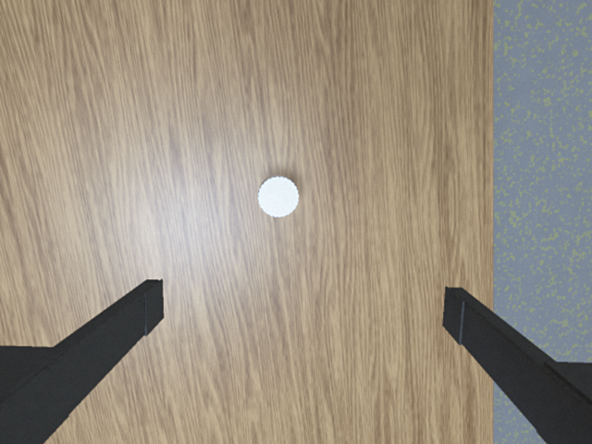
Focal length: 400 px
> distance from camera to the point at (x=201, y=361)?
about 38.6 cm
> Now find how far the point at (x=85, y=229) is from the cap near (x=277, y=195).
about 17.2 cm
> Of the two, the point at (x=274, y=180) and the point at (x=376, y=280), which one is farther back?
the point at (x=376, y=280)
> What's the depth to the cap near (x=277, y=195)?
about 33.8 cm
